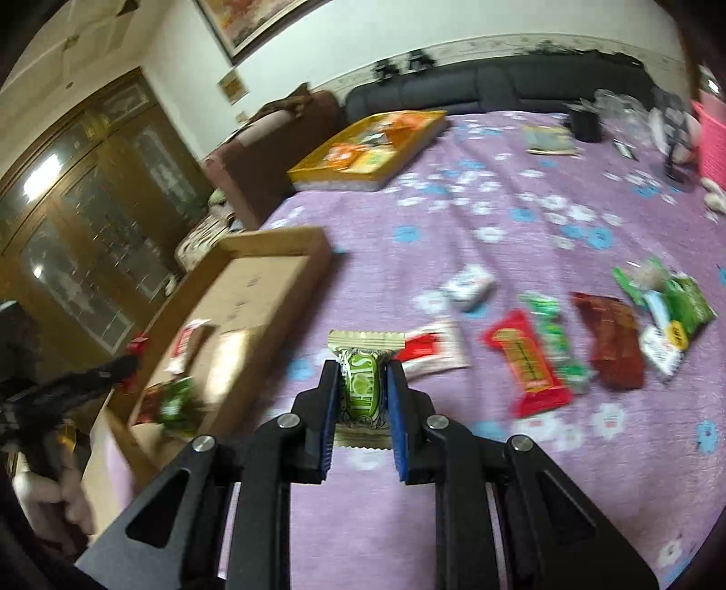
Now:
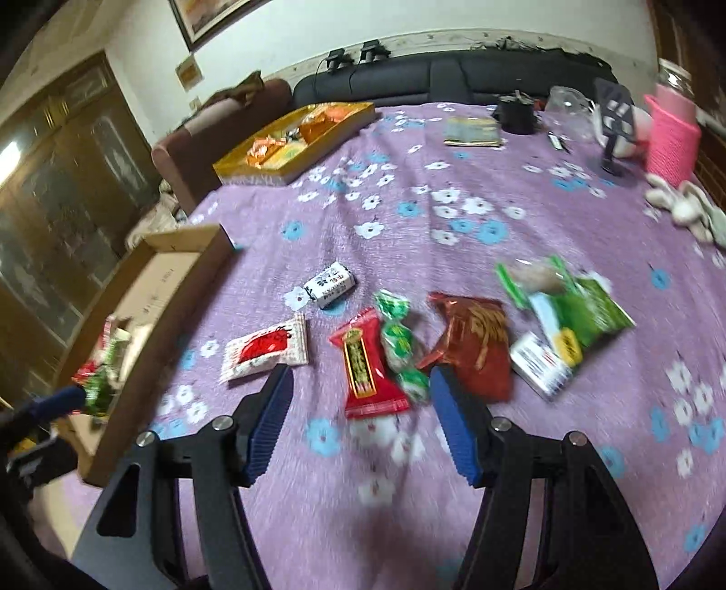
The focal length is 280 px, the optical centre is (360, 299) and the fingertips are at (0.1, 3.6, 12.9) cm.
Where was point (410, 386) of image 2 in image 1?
[577, 378]
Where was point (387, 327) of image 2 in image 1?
[541, 326]
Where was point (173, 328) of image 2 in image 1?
[279, 336]
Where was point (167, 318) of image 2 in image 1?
[277, 323]
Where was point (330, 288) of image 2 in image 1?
[475, 290]
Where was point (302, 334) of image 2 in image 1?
[457, 337]
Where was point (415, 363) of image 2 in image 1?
[572, 357]
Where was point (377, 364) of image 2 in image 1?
[541, 361]
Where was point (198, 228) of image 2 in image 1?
[295, 230]
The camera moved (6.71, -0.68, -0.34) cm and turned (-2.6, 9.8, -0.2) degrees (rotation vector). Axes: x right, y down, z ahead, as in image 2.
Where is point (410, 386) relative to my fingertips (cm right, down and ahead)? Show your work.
In image 1: (577, 378)
Lens distortion: too large to triangulate
Depth ~ 13.7 cm
Right of the camera ~ 2.6 cm
Down from the camera ~ 4.5 cm
From the fingertips = (right, down, depth) - fingertips = (2.6, 4.5, 13.7) - (0.1, 3.6, 12.9) = (2.5, 0.9, 0.8) cm
Between the fingers? maybe
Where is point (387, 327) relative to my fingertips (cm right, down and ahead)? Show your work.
In image 1: (541, 326)
Lens distortion: too large to triangulate
Depth ~ 16.1 cm
Right of the camera = (x - centre x) * depth / focal length = (387 - 360) * 16.1 / 280 = 1.6 cm
Down from the camera = (y - centre y) * depth / focal length = (327 - 299) * 16.1 / 280 = 1.6 cm
From the fingertips = (right, down, depth) - fingertips = (1.6, 1.6, 16.1) - (0.1, 3.6, 12.9) = (1.5, -2.0, 3.2) cm
Between the fingers? no
